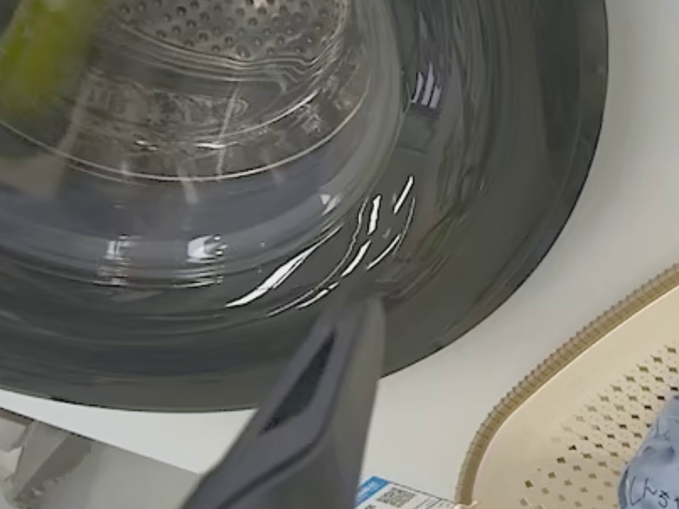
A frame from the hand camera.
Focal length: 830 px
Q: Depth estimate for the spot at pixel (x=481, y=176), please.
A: 40.3 centimeters
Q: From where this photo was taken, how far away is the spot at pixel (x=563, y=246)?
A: 48.4 centimeters
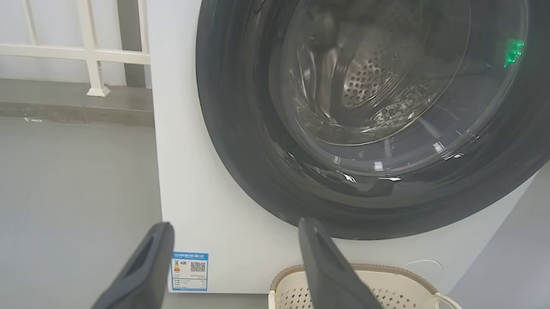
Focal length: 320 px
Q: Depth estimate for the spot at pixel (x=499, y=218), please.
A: 56.4 centimeters
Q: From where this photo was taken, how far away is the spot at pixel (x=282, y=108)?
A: 40.7 centimeters
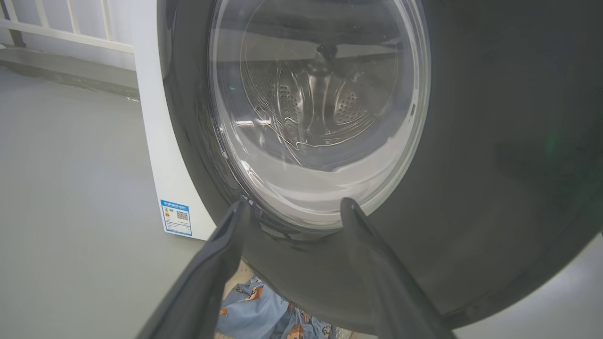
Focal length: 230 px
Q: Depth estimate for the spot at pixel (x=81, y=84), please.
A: 112.0 centimeters
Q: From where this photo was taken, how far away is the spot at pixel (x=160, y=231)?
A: 59.4 centimeters
